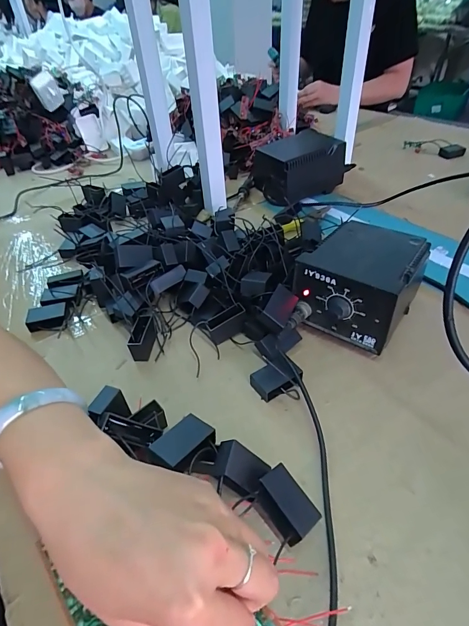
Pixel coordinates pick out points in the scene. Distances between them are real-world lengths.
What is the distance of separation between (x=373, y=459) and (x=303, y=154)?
542 millimetres

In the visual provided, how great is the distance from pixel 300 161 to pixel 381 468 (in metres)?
0.519

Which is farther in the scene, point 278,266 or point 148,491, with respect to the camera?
point 278,266

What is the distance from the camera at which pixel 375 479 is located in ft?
0.974

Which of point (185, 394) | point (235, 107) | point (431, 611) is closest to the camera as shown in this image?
point (431, 611)

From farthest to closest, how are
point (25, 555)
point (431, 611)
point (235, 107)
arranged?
point (235, 107) > point (25, 555) > point (431, 611)

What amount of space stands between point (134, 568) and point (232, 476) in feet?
0.391

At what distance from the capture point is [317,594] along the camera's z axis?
0.798ft

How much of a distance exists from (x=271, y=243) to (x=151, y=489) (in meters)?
0.362

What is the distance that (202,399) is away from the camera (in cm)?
37.1

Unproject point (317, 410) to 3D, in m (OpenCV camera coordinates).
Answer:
(0.082, 0.096, 0.349)

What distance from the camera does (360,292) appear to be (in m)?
0.359

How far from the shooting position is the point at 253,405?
36.3 cm

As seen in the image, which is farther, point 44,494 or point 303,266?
point 303,266

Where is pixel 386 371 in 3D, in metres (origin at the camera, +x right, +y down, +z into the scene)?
(0.165, 0.063, 0.384)

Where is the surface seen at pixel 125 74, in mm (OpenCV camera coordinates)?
(-308, -676, 1003)

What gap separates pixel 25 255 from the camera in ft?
1.944

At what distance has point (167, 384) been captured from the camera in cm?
38.4

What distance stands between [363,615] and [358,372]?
0.208m

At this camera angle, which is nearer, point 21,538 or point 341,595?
point 341,595

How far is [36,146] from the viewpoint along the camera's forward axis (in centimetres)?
89.3

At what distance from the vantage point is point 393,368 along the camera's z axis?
0.384 m

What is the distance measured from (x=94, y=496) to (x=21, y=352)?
152 millimetres
